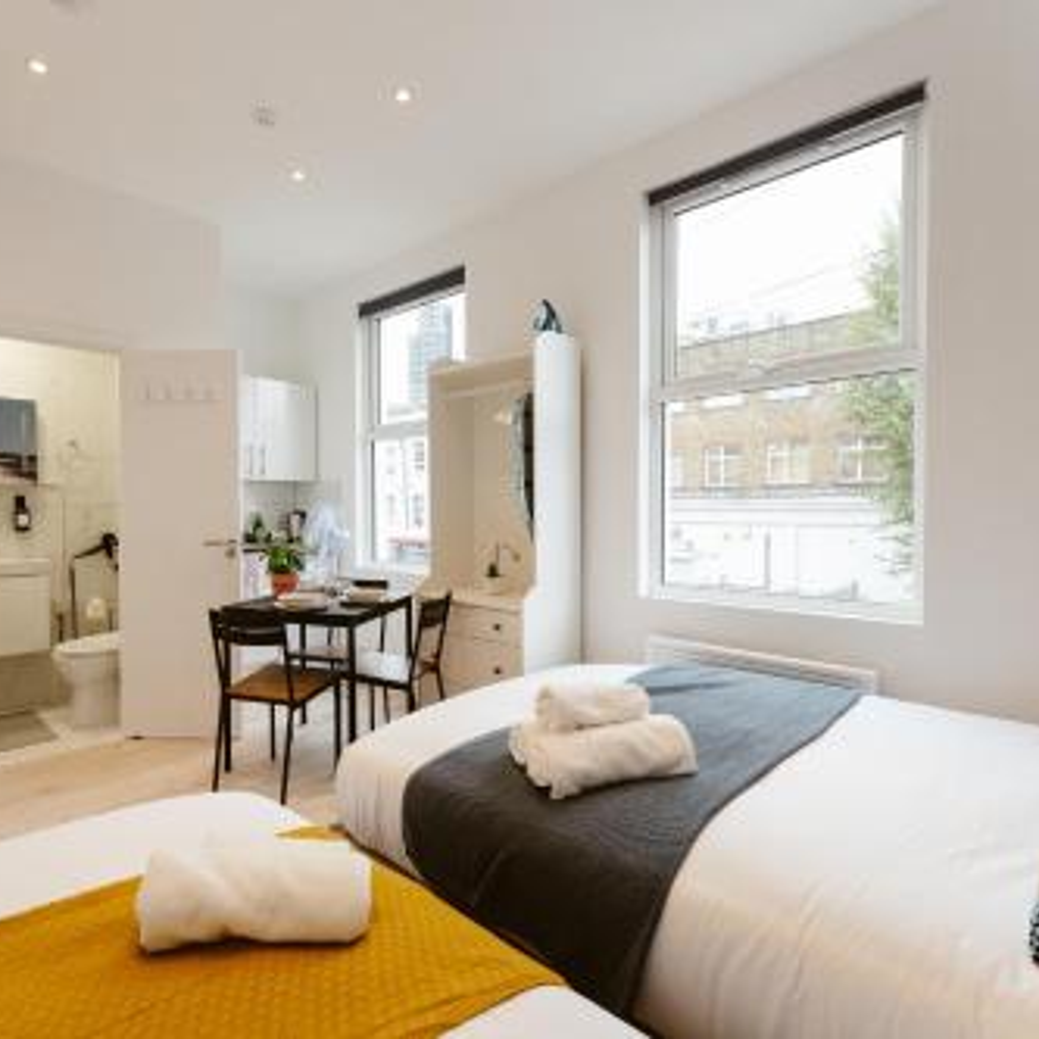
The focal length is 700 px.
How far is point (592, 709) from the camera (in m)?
1.751
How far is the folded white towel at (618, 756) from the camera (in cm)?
158.3
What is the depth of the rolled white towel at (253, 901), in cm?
97.6
